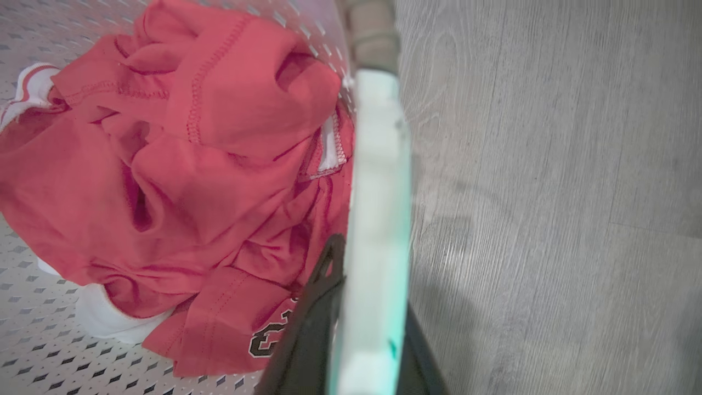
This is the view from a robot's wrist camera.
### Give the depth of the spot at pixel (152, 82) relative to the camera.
Maybe 12.6cm.

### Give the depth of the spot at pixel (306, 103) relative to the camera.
Maybe 11.7cm.

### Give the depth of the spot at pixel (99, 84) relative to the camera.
Maybe 12.3cm.

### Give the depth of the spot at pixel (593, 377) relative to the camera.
Maybe 34.6cm.

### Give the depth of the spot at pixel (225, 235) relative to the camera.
Maybe 15.3cm.

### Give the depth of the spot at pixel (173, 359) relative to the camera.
Maybe 15.6cm.

